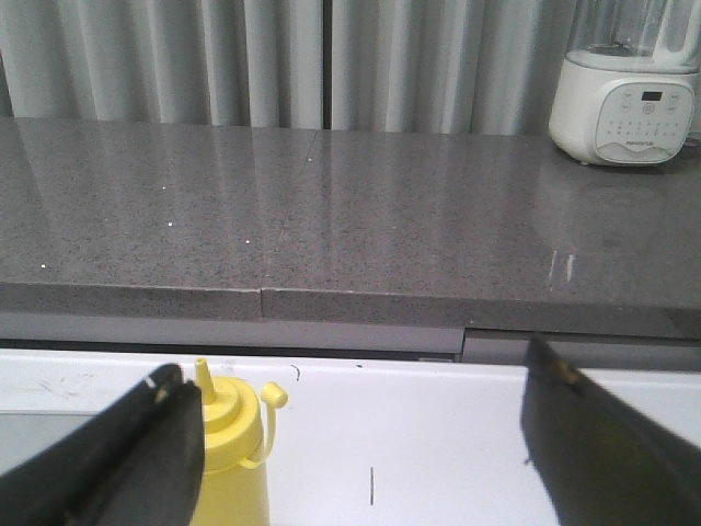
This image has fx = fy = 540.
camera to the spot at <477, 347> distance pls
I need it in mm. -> Somewhere near 620 millimetres.
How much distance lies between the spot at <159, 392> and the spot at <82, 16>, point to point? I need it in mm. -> Best guess: 1184 millimetres.
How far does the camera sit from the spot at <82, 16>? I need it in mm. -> Its depth is about 1065 millimetres.
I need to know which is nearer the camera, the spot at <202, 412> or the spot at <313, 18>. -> The spot at <202, 412>, it seems.
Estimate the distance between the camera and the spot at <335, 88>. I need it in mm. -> Looks like 1130 millimetres.
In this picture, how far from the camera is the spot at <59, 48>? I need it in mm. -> Looks like 1131 millimetres.
